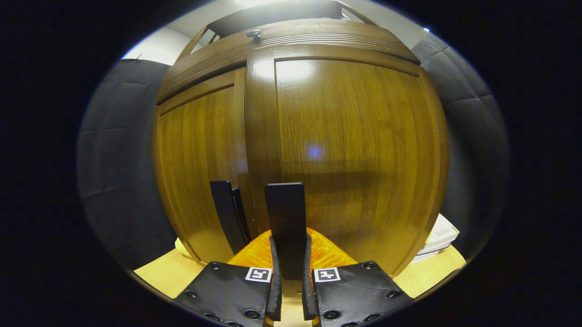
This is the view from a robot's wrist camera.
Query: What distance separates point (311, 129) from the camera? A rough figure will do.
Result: 15 cm.
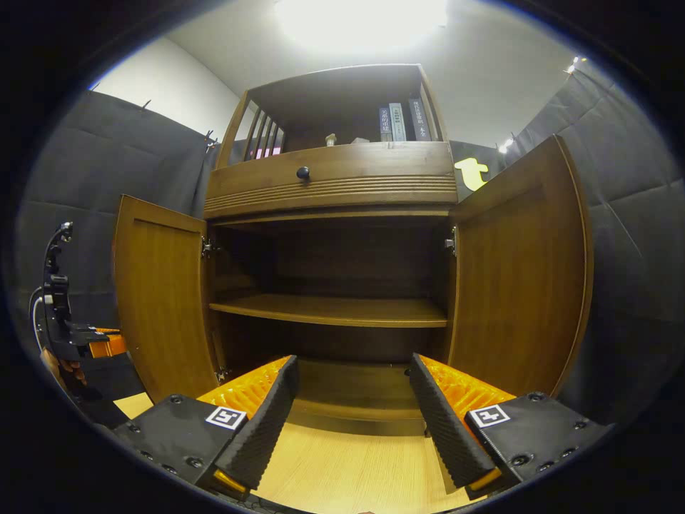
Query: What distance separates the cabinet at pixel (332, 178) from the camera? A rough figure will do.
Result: 42 cm.
